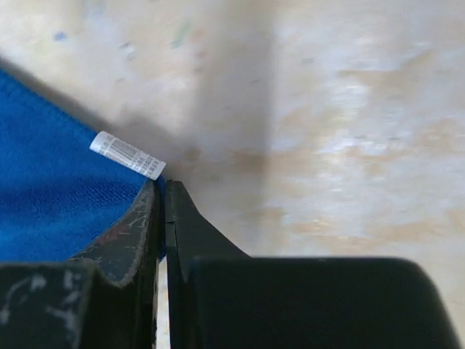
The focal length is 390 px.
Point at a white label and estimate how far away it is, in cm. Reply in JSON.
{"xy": [108, 144], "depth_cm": 14.7}
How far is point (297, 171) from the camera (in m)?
0.14
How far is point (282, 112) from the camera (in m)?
0.13
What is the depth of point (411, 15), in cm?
11.6
